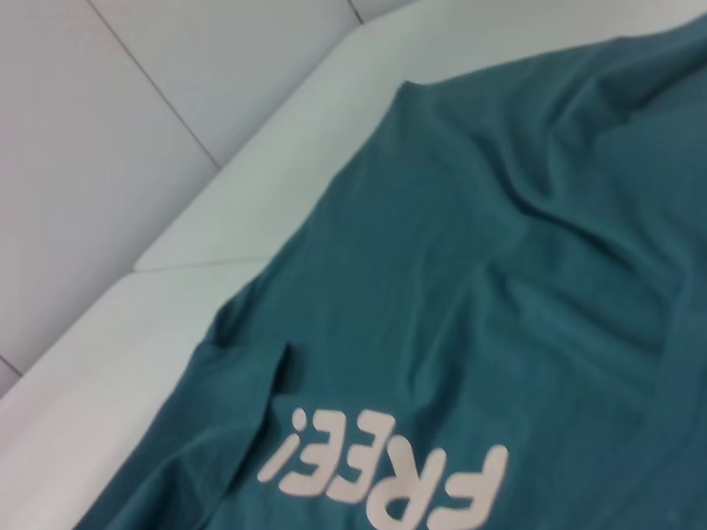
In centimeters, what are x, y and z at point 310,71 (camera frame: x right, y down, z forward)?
(-7.0, -31.3, 115.0)

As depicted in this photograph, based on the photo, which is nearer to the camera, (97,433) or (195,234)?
(97,433)

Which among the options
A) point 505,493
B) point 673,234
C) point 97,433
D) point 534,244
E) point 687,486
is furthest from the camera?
point 97,433

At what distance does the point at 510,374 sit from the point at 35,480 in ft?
1.43

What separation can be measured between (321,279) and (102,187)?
0.48m

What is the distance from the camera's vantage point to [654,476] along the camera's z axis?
0.28 meters

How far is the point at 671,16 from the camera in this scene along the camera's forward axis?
1.909ft

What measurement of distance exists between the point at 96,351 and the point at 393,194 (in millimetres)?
363

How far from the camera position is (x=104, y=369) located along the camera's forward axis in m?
0.70

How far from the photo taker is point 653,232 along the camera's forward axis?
0.39 meters

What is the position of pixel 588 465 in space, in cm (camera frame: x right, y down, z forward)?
(10.0, 8.5, 30.2)

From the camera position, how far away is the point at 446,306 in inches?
17.53

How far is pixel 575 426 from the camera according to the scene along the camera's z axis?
32.1 centimetres

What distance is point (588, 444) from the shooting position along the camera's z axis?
0.31m

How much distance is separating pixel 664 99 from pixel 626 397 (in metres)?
0.25

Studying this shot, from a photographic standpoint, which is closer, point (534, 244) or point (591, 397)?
point (591, 397)

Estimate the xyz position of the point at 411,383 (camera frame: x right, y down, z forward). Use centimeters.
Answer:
(3.4, 6.8, 40.7)

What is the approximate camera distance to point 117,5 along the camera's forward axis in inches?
36.80

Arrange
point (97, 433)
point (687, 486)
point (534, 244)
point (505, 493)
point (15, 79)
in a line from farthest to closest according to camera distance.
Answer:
1. point (15, 79)
2. point (97, 433)
3. point (534, 244)
4. point (505, 493)
5. point (687, 486)

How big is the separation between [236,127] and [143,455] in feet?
2.18

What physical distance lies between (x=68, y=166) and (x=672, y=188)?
2.416 ft

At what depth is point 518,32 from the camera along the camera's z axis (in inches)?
29.72
